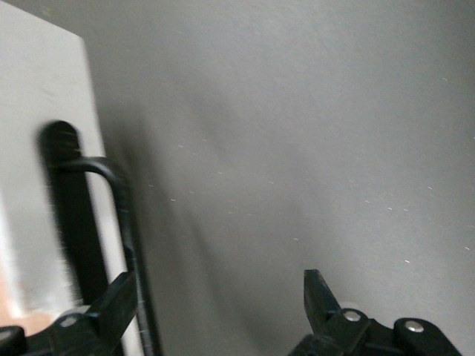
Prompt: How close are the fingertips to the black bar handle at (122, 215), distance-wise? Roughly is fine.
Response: That's about 3 inches.

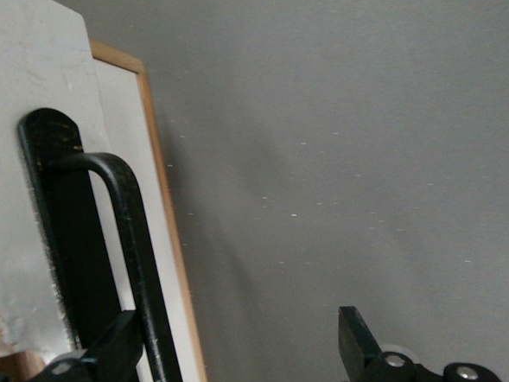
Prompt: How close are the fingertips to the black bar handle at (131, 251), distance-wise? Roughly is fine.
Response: That's about 3 inches.

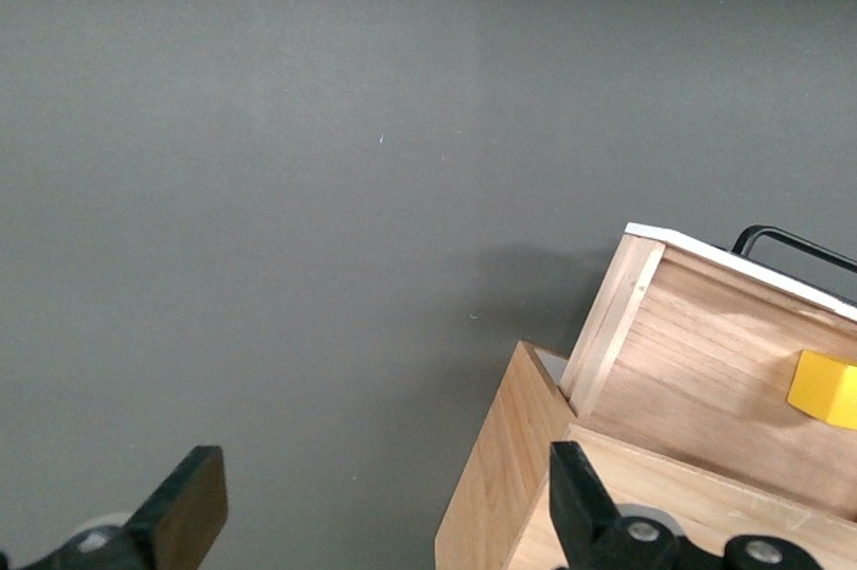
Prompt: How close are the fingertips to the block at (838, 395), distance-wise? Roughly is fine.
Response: That's about 16 inches.

